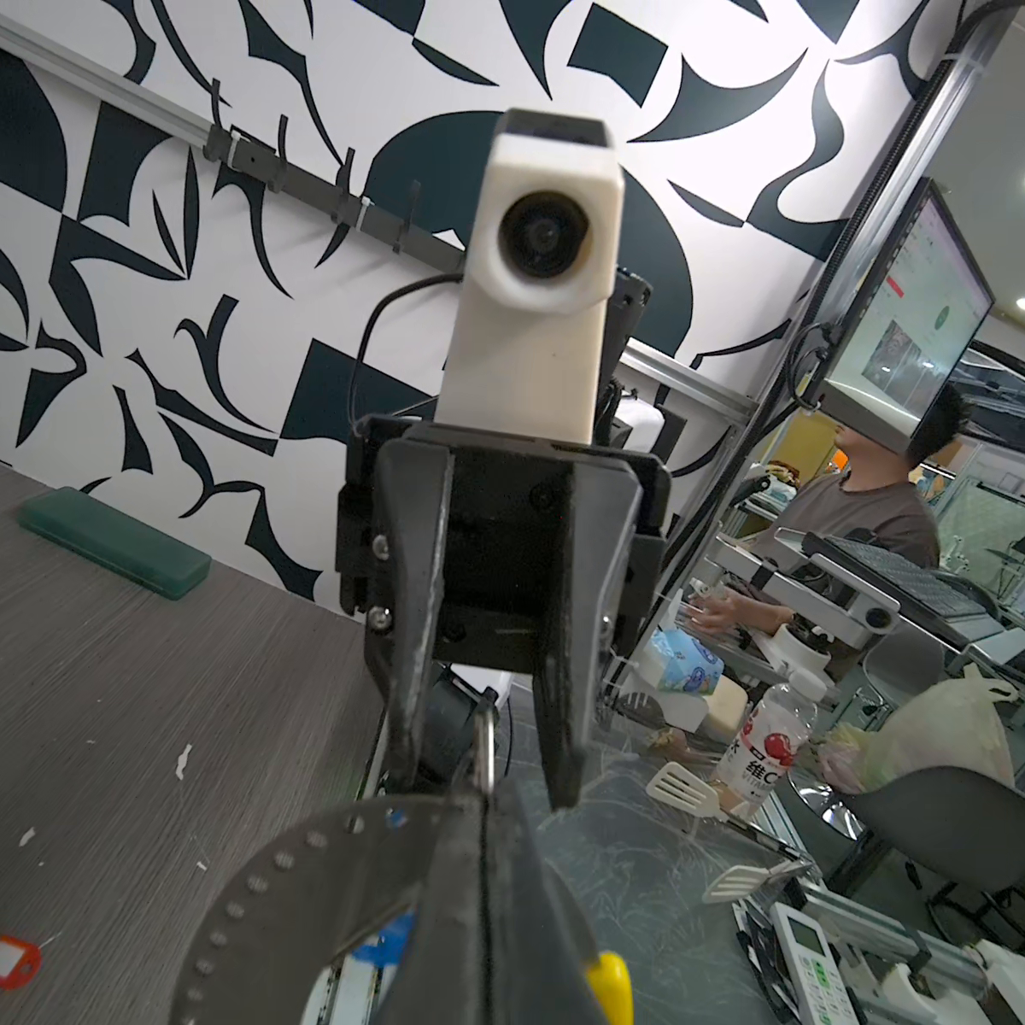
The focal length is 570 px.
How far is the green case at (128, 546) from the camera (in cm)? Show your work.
Physical size: about 20.5 cm
Edge pixels: (30, 498), (200, 582)
Size in pixels = sqrt((200 - 30)^2 + (582 - 498)^2) = 190 px
Depth = focal length * physical size / size in pixels = 570 * 20.5 / 190 = 61.5 cm
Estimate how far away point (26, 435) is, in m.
0.774
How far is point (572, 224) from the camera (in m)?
0.135
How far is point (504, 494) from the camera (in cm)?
16.9
